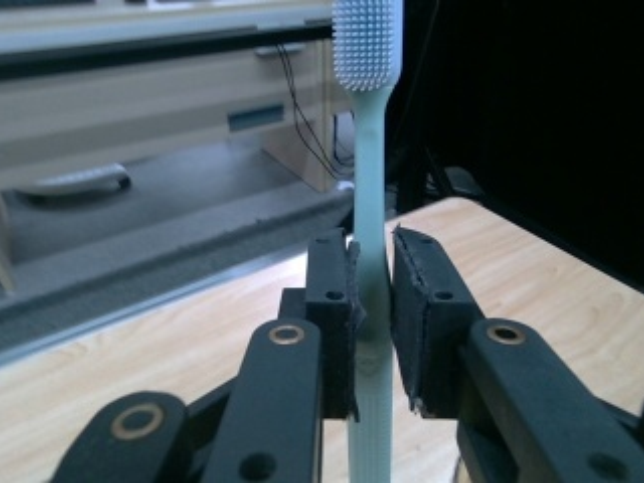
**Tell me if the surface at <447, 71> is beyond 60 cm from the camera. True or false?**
true

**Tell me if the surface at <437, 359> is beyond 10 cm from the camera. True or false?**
false

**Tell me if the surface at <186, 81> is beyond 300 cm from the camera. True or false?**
false

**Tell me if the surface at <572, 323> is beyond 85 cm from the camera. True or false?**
false

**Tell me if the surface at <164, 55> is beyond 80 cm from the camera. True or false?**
true

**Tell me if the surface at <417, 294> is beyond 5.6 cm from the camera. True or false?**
true

